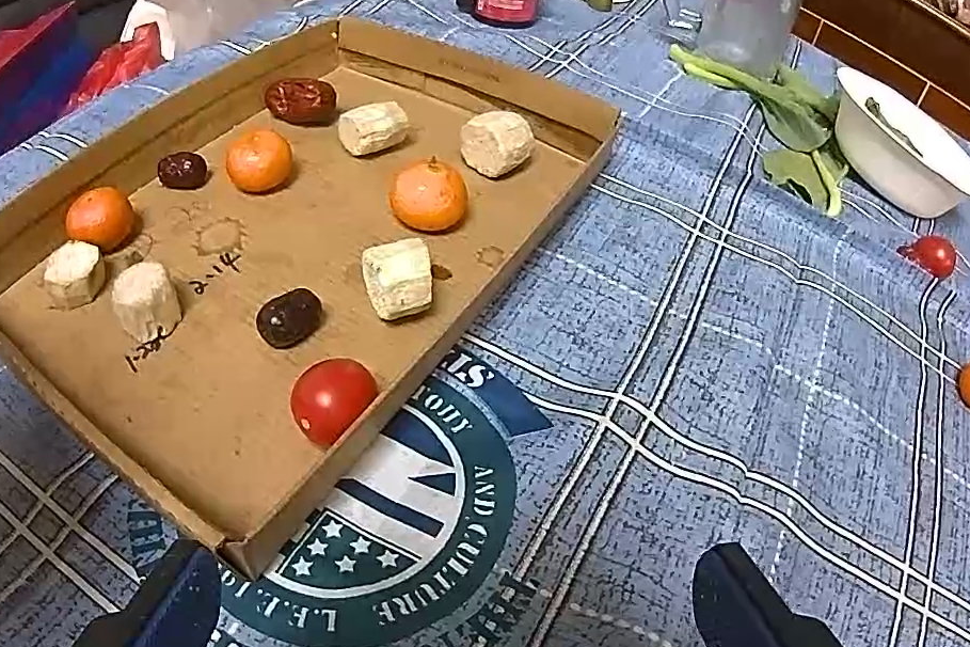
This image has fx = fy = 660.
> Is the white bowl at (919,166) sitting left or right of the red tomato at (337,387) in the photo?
right
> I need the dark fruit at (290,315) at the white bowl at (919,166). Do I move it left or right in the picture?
right
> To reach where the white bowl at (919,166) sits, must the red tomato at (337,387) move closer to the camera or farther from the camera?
farther
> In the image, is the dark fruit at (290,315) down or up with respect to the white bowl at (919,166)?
down
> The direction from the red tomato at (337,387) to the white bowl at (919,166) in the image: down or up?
up
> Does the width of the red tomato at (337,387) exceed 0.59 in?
Yep
